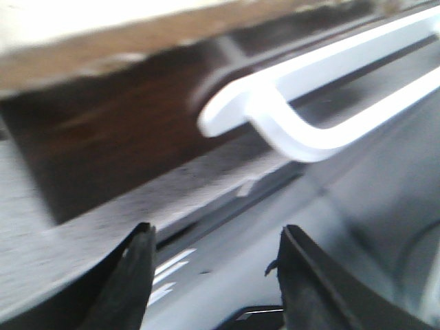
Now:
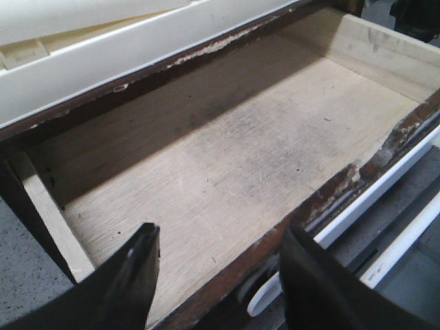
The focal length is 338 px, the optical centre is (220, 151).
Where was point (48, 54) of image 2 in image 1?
out of view
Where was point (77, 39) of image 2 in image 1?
out of view
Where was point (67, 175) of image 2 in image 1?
out of view
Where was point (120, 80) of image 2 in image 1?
out of view
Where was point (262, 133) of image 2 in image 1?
out of view
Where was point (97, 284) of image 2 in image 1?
on the gripper
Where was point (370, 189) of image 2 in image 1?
[390, 23]
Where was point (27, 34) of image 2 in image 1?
out of view
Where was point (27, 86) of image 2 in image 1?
out of view
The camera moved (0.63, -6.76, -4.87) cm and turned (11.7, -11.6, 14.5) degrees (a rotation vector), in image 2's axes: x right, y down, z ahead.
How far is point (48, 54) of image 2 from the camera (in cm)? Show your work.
Same point in image 1: out of view, so can't triangulate
Depth by eye ≈ 17.7 cm
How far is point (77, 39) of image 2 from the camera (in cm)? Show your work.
Same point in image 1: out of view, so can't triangulate
Depth by eye ≈ 18.6 cm
